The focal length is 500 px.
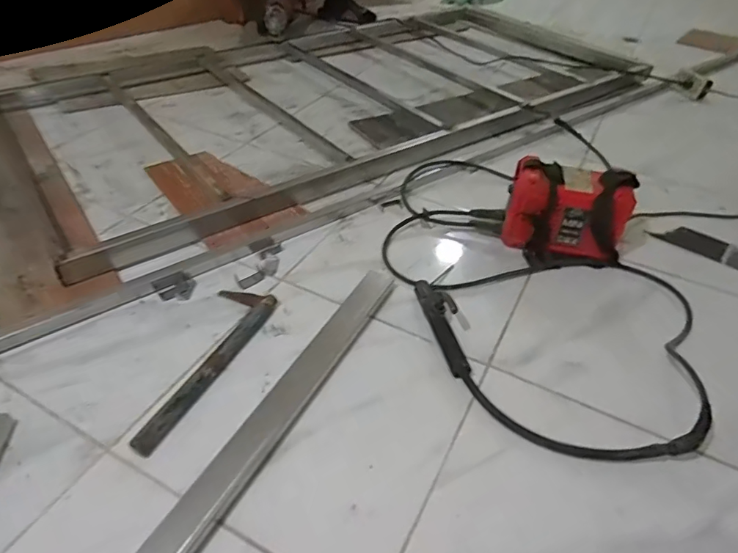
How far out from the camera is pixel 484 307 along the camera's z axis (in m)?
0.894

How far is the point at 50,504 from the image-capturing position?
609 millimetres

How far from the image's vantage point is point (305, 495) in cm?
62.2

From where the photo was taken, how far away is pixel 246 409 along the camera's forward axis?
2.373ft

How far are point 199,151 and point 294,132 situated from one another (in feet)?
0.859

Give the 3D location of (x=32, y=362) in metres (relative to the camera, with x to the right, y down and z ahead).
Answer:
(-0.526, 0.135, 0.764)

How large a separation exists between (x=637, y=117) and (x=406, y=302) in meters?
1.200

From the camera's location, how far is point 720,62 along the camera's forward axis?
2.239m

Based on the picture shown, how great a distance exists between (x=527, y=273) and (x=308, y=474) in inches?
23.80

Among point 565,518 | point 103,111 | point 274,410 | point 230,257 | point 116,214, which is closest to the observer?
point 565,518

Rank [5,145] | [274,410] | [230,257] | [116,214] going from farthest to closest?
[5,145], [116,214], [230,257], [274,410]

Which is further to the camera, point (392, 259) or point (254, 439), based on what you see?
point (392, 259)

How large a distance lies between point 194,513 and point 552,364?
571 millimetres

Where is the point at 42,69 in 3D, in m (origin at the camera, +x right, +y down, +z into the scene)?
(-1.182, -0.750, 1.793)

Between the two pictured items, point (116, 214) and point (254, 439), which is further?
point (116, 214)

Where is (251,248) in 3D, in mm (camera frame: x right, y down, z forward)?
(-238, -55, 1004)

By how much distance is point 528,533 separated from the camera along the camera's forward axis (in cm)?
60.8

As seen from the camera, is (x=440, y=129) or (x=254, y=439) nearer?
(x=254, y=439)

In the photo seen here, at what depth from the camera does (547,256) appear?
1.023m

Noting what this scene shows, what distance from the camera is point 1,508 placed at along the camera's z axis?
60.2cm

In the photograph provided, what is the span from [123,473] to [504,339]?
1.979 feet

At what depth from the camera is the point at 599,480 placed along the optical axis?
65.3cm

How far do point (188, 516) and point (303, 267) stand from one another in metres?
0.500
